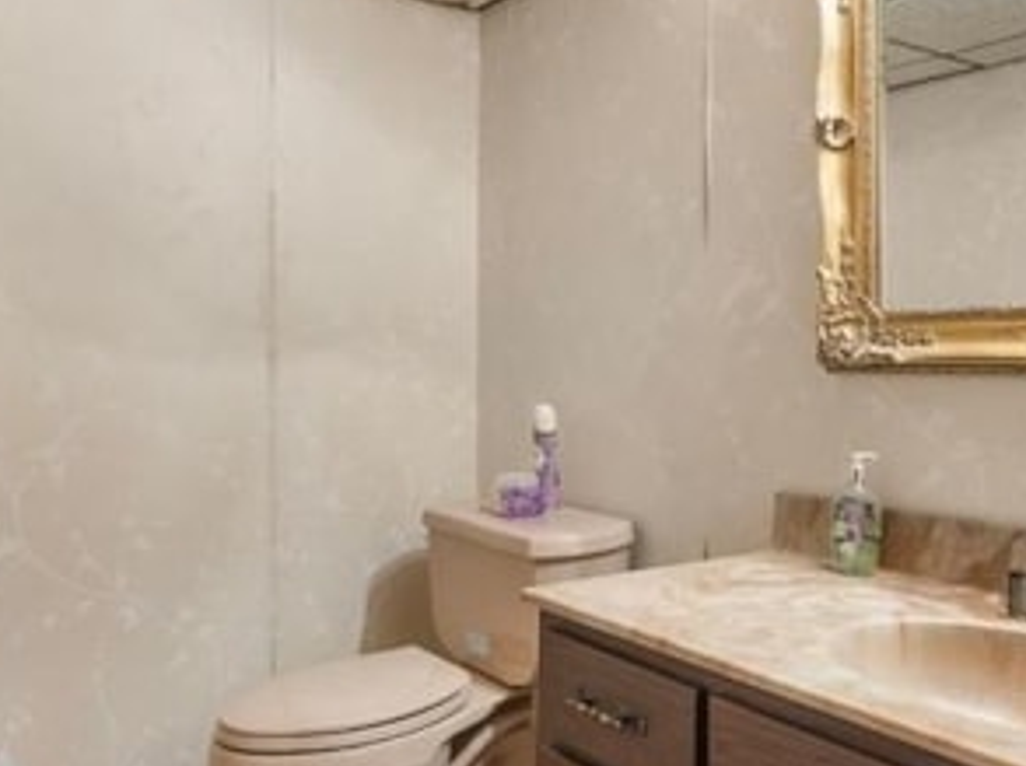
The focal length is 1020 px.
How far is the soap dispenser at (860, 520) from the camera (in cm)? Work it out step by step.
Opposite edges: (862, 451), (853, 574)
Physical size: about 18.6 cm
Apparent size = sqrt((862 - 853)^2 + (574 - 451)^2) = 123 px
Distance = focal length * physical size / apparent size = 1020 * 18.6 / 123 = 154.2 cm
